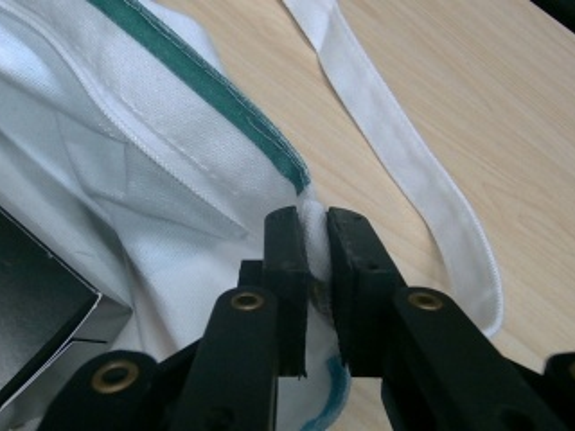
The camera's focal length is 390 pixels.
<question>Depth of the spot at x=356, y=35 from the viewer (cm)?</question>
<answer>Depth: 23.9 cm.</answer>
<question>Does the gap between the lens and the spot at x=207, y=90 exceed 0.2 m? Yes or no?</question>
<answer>No</answer>
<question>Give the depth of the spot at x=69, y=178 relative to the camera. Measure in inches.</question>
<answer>It's 6.4 in away.</answer>
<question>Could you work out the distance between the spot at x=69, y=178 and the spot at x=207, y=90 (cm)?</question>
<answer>Somewhere around 11.3 cm.</answer>
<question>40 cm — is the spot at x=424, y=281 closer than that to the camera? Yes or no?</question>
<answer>Yes</answer>
